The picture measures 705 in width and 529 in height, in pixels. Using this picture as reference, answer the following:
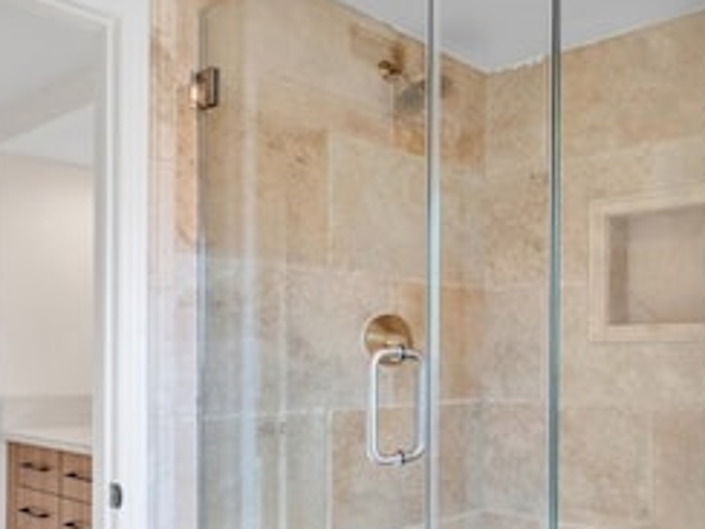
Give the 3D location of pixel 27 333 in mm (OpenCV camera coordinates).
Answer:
(-1440, 352, 3817)

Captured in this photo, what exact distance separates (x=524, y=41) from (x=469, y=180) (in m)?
0.41

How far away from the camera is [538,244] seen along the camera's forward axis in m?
2.17

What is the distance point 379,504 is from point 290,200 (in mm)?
890

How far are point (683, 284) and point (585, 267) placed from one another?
30cm

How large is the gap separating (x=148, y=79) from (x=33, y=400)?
7.51 ft

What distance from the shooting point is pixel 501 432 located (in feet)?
7.69

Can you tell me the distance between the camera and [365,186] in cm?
224

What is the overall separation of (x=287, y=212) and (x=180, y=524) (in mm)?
864

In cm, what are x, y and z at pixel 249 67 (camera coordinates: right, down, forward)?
(-24, -50, 217)

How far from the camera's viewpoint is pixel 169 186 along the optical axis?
202cm

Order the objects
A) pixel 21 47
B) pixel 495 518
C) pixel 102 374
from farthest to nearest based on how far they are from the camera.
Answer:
pixel 21 47
pixel 495 518
pixel 102 374

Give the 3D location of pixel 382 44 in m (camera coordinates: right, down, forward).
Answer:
(0.11, -0.60, 2.25)

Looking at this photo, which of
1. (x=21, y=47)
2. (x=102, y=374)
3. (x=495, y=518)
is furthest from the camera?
(x=21, y=47)

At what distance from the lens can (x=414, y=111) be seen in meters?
2.23

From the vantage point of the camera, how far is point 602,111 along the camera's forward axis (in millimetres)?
2243

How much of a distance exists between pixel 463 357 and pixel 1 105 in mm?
2433

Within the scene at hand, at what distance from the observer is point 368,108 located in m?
2.27

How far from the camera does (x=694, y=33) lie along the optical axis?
6.63 ft

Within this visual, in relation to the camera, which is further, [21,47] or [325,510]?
[21,47]

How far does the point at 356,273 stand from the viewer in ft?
7.25

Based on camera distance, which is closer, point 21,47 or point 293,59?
point 293,59
